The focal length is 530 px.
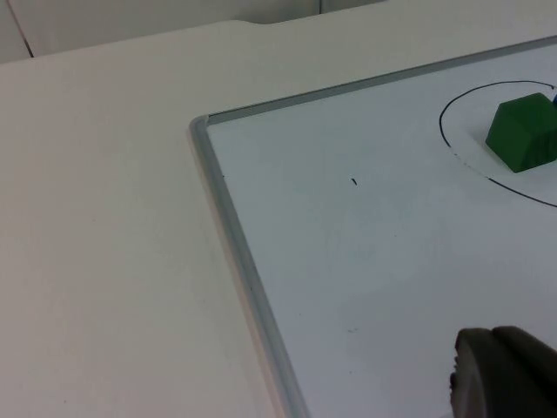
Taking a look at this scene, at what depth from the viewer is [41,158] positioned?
557mm

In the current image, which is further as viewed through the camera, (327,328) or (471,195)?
(471,195)

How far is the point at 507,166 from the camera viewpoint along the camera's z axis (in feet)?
1.724

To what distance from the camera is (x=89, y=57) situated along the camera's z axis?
680 millimetres

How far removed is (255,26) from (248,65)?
0.092 meters

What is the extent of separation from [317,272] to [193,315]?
10.8 centimetres

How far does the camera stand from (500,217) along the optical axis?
486mm

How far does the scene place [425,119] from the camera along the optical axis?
22.74 inches

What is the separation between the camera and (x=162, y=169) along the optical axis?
542 mm

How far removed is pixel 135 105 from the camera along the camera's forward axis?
612mm

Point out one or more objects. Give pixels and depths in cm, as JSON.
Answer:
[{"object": "green cube", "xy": [519, 133], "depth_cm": 49.7}]

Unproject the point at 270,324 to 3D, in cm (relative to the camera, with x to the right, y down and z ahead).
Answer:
(-0.9, 8.3, 41.9)

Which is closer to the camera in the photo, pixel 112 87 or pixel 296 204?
pixel 296 204

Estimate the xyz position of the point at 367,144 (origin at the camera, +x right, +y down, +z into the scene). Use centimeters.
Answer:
(8.9, -7.6, 55.4)

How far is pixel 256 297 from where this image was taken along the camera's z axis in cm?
43.7

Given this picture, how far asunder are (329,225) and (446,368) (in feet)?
0.521

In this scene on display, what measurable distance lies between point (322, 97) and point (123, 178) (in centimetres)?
23.8

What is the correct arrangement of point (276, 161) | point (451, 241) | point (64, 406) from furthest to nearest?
1. point (276, 161)
2. point (451, 241)
3. point (64, 406)
